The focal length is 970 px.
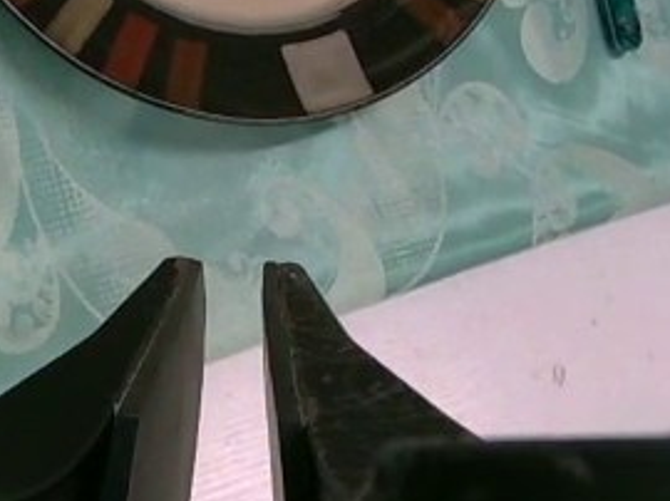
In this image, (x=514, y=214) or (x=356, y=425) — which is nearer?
(x=356, y=425)

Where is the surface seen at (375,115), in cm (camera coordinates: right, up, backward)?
(1.4, 4.9, -35.1)

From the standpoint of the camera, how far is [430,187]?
361 mm

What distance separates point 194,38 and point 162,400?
218 millimetres

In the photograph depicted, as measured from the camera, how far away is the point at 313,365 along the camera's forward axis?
0.329ft

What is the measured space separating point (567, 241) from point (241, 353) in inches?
5.59

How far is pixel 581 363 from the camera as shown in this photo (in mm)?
401

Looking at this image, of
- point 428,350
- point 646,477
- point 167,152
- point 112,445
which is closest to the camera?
point 646,477

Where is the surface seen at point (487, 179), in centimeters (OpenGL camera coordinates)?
(5.7, 2.7, -37.0)

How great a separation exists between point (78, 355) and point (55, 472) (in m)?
0.04

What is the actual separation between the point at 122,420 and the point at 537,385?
32.4cm

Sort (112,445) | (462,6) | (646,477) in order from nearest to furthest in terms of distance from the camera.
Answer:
(646,477), (112,445), (462,6)

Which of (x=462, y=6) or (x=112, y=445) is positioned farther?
(x=462, y=6)

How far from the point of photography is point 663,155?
40.5 centimetres

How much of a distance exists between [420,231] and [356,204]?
28 mm

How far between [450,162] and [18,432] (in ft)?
0.97

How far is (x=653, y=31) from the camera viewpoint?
0.40 meters

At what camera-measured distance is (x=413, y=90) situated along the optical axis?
357 mm

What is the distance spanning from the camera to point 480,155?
0.37m

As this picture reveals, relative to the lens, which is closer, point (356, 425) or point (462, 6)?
point (356, 425)

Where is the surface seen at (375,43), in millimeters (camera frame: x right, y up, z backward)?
(14, 72, -332)

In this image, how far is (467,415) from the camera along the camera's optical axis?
379mm

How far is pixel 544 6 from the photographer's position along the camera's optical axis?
38.1 cm
